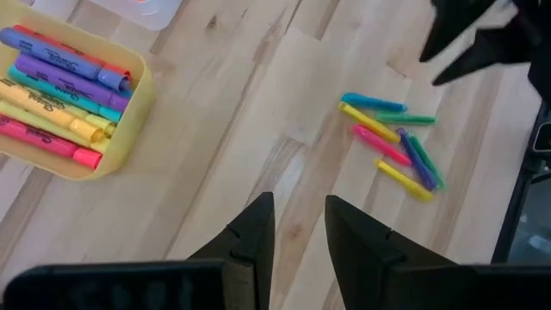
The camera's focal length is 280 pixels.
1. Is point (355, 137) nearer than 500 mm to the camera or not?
yes
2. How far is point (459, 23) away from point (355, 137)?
155 mm
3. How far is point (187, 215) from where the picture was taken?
308 mm
